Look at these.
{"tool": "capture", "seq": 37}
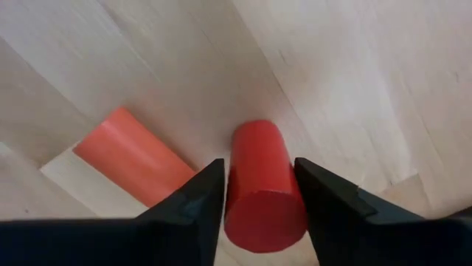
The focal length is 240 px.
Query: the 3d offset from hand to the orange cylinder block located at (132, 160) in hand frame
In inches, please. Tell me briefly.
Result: Looks like 2.3 inches left, 0.2 inches up and 0.1 inches forward.
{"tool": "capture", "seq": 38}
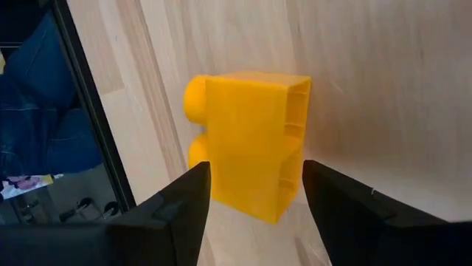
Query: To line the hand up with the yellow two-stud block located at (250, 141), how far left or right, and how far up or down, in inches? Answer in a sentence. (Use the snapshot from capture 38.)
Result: Move 0.1 inches left and 0.7 inches up.
